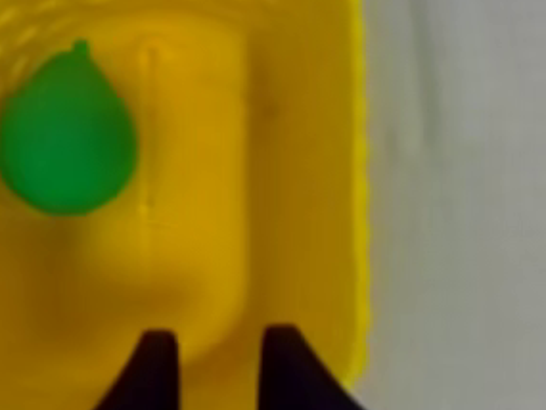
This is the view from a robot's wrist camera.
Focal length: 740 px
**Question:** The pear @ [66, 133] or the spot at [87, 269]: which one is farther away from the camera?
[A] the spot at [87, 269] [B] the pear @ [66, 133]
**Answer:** A

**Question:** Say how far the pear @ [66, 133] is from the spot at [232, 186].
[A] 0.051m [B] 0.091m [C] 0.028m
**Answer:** B

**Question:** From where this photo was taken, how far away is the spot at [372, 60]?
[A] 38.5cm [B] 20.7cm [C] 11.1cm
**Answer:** A

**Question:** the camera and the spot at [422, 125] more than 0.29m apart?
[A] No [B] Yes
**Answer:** B

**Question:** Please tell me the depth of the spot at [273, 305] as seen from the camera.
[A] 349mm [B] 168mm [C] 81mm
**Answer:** A

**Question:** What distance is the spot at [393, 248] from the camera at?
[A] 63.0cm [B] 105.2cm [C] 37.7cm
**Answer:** C

